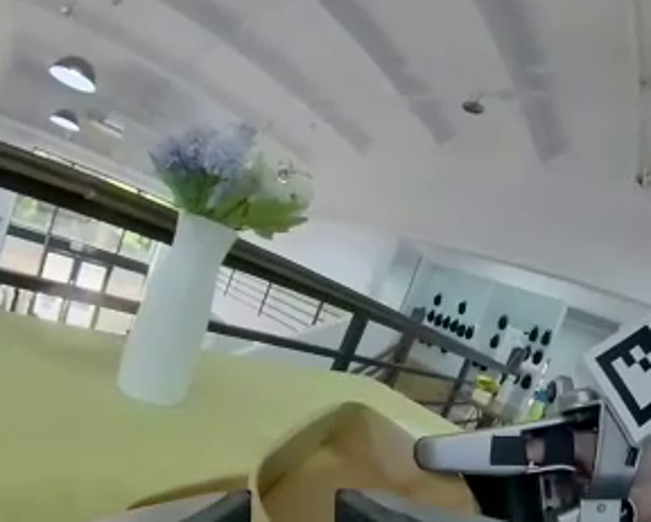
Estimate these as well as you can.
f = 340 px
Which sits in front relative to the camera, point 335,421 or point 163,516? point 163,516
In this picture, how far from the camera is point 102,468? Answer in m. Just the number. 0.214
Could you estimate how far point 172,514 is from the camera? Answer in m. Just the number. 0.072
